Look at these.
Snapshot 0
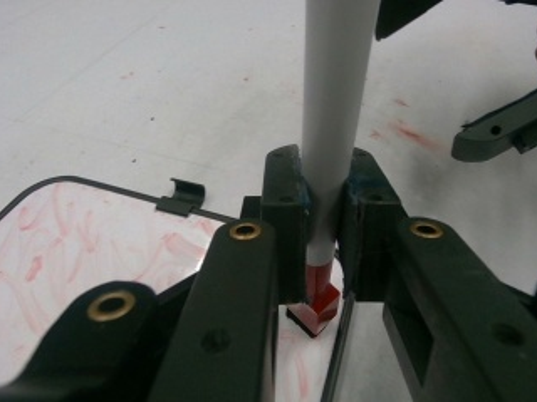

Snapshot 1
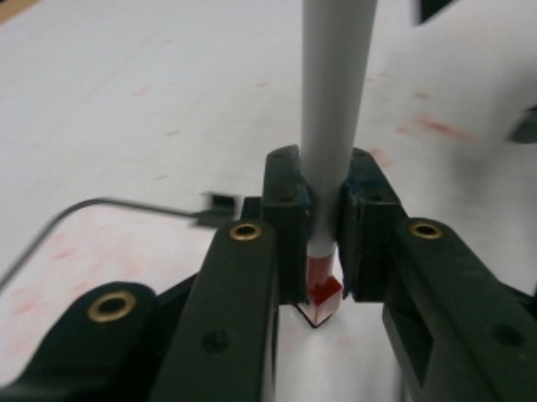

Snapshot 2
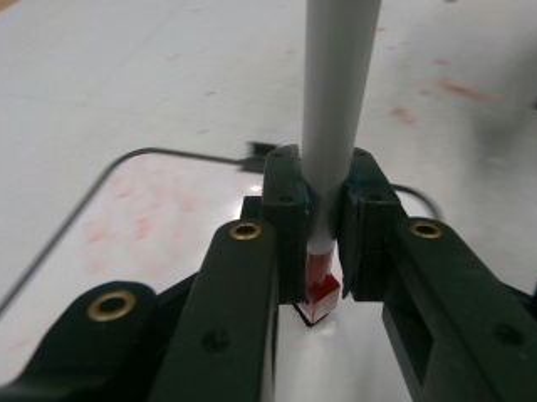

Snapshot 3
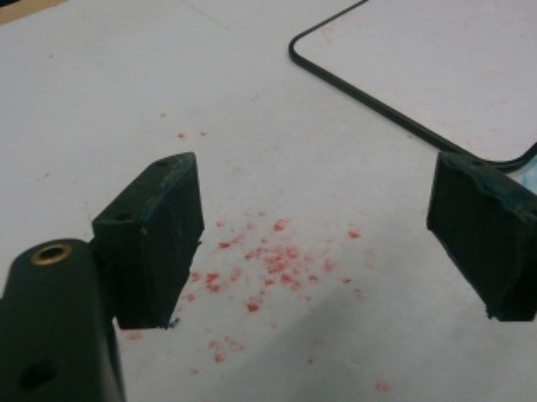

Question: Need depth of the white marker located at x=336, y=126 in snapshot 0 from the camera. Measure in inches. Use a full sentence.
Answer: The white marker located at x=336, y=126 in snapshot 0 sits 3.0in from the camera.

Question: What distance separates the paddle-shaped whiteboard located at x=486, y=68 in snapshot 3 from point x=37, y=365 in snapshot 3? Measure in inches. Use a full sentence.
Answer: The paddle-shaped whiteboard located at x=486, y=68 in snapshot 3 and point x=37, y=365 in snapshot 3 sit about 9.2in from each other.

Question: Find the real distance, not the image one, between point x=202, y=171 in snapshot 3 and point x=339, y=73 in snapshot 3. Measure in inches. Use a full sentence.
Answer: In the real scene, point x=202, y=171 in snapshot 3 and point x=339, y=73 in snapshot 3 are separated by 4.0in, point to point.

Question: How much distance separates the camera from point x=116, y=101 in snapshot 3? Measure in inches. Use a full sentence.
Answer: In camera coordinates, point x=116, y=101 in snapshot 3 has a depth of 9.1in.

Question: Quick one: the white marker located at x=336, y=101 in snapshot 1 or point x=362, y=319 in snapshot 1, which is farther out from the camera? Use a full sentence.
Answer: Measured from the camera, the farther of point x=362, y=319 in snapshot 1 and the white marker located at x=336, y=101 in snapshot 1 is point x=362, y=319 in snapshot 1.

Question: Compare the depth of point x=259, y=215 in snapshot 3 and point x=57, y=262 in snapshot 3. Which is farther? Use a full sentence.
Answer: Ranking point x=259, y=215 in snapshot 3 and point x=57, y=262 in snapshot 3 by depth, the farther comes out as point x=259, y=215 in snapshot 3.

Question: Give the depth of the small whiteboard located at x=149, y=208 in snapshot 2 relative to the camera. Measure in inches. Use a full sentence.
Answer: The distance between the lens and the small whiteboard located at x=149, y=208 in snapshot 2 is 6.8in.

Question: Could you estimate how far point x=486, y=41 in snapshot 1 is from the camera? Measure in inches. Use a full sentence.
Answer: The camera is separated from point x=486, y=41 in snapshot 1 by 10.2in.

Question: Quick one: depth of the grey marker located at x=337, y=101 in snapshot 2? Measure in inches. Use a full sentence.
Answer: The estimated depth of the grey marker located at x=337, y=101 in snapshot 2 from the camera is 2.9in.

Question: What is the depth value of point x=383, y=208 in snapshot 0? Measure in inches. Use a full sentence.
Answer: Measured from the camera, point x=383, y=208 in snapshot 0 is 3.1in away.

